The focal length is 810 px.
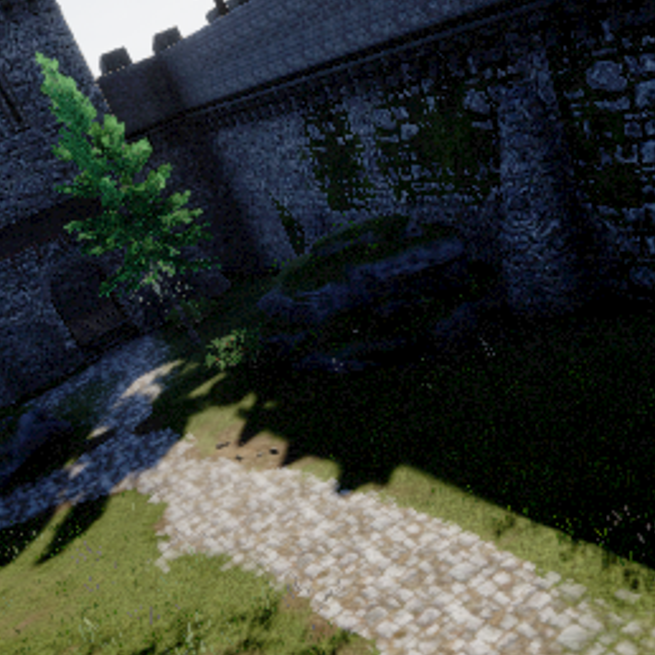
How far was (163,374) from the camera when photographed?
31.3m

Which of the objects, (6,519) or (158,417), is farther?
(158,417)

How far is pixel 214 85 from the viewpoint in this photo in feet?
123

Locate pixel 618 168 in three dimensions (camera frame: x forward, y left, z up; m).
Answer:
(20.19, -7.16, 3.75)

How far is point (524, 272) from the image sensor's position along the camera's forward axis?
2245 centimetres

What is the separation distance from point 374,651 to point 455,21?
16.5 m

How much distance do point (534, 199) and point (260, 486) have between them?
10335 mm

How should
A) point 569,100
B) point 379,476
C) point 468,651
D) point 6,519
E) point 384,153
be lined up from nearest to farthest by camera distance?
1. point 468,651
2. point 379,476
3. point 569,100
4. point 6,519
5. point 384,153

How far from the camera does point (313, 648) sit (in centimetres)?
1291

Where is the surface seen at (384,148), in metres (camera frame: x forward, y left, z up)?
(29.03, -2.10, 5.82)

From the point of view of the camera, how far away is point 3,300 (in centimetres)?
3717

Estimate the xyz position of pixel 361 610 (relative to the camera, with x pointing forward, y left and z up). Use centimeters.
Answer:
(1343, -60, -490)

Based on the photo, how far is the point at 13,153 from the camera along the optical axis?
3701 cm

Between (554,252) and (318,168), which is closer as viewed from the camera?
(554,252)

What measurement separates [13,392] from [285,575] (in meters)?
25.1

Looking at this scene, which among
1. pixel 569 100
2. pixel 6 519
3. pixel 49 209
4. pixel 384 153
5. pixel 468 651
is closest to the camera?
pixel 468 651

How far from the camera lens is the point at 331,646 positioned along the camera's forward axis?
42.0 feet

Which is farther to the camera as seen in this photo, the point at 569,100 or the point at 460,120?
the point at 460,120

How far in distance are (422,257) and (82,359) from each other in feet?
66.9

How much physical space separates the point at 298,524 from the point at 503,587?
5.72 metres

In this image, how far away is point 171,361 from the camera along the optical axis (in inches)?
1283

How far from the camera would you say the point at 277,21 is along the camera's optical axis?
30.3 metres

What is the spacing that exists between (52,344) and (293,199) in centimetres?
1248
